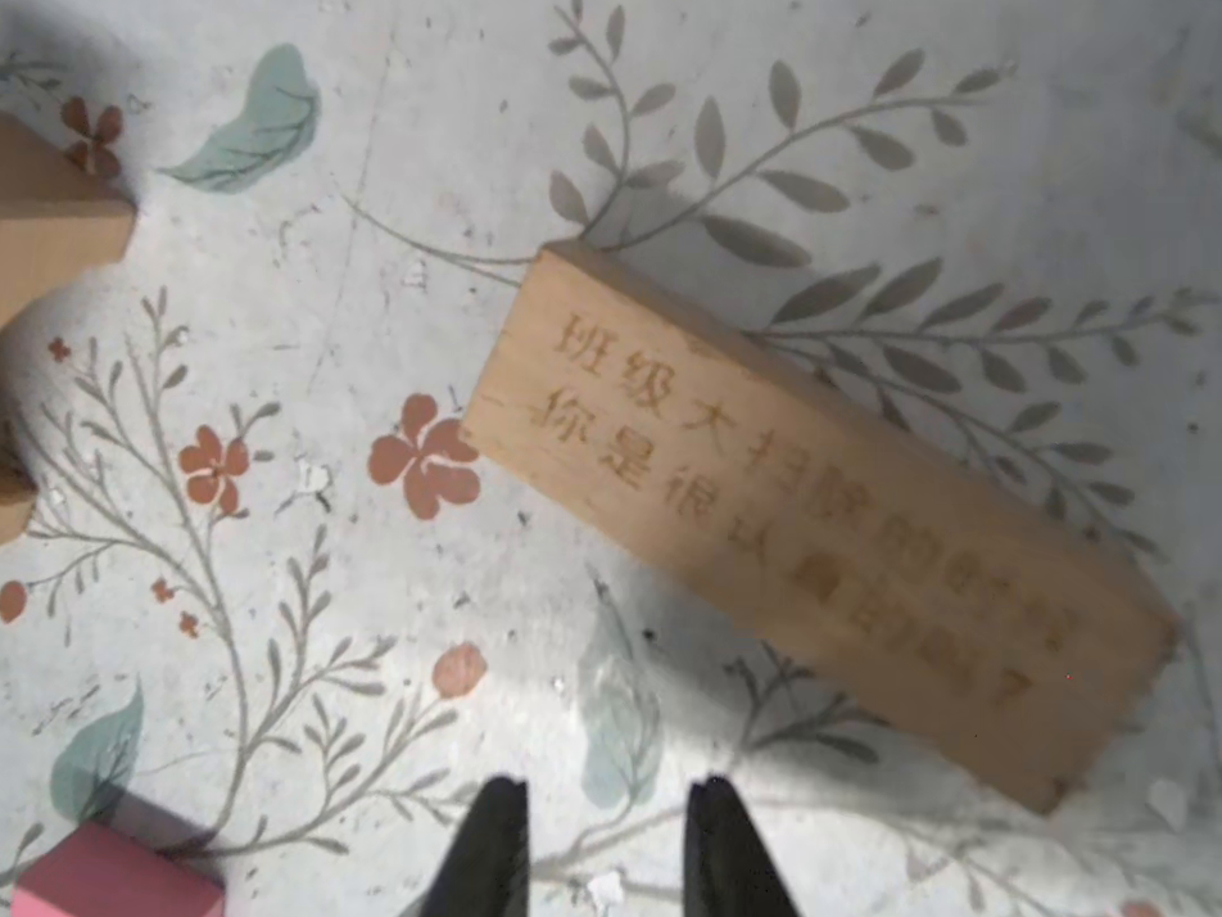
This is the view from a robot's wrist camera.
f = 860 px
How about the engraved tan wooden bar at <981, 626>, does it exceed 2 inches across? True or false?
false
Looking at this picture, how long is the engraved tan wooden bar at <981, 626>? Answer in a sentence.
Lengthwise, the engraved tan wooden bar at <981, 626> comes in at around 2.9 inches.
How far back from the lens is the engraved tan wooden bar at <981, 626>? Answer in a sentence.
The engraved tan wooden bar at <981, 626> lies at roughly 3.5 inches from the camera.
